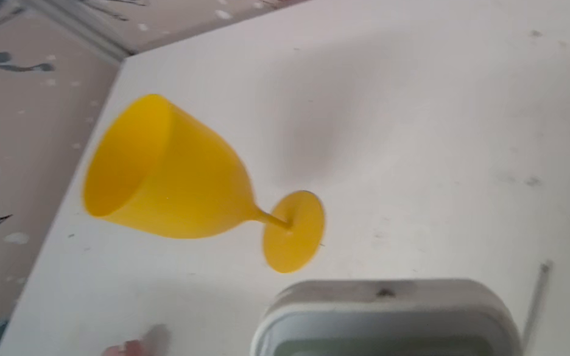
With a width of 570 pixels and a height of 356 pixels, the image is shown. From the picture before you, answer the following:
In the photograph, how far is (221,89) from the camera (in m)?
0.585

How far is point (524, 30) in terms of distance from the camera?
30.7 centimetres

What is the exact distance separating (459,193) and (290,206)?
0.171m

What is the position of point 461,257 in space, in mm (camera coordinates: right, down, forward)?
(130, 55, 281)

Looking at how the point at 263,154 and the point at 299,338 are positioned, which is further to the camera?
the point at 263,154

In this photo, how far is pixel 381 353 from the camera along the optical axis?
7.8cm

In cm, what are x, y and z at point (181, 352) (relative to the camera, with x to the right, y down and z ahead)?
(-9.4, 16.0, 44.8)

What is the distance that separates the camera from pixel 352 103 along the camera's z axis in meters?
0.411

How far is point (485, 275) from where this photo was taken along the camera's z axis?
0.265 metres

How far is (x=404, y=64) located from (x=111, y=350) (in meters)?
0.386

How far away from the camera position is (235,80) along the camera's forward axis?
0.569 m

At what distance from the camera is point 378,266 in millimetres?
327

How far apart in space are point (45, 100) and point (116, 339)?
1.489 ft

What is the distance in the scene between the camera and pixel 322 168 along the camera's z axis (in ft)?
1.341

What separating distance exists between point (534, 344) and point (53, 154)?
799mm

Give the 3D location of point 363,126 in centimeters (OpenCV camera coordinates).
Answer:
(7.8, -4.7, 39.1)

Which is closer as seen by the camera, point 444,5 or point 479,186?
point 479,186

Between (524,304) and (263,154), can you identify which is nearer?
(524,304)

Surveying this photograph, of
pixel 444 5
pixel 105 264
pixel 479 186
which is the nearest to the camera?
pixel 479 186

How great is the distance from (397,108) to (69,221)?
55.3cm

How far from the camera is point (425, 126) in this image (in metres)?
0.342

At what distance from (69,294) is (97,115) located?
343 millimetres

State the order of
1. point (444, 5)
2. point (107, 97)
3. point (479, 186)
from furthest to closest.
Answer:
point (107, 97)
point (444, 5)
point (479, 186)
